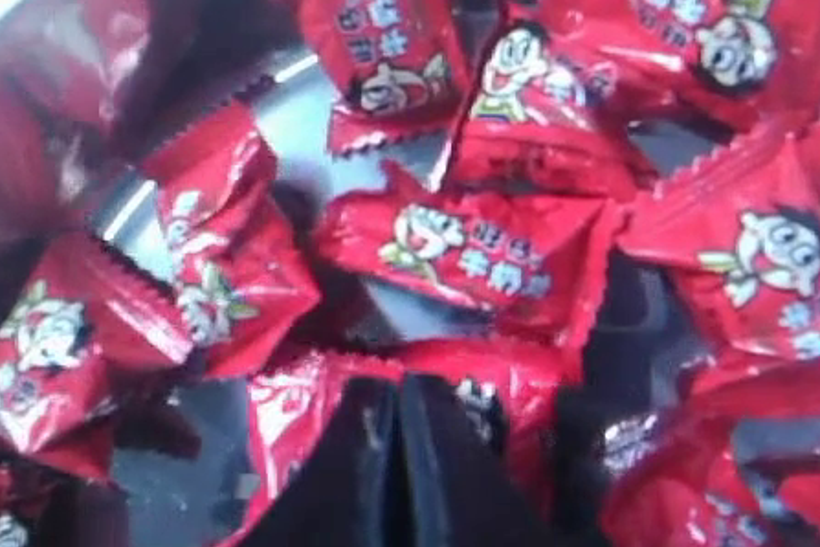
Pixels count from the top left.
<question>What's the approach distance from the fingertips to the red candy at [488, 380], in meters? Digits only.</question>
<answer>0.005</answer>
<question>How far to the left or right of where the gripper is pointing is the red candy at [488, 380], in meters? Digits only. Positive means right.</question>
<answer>+0.012</answer>
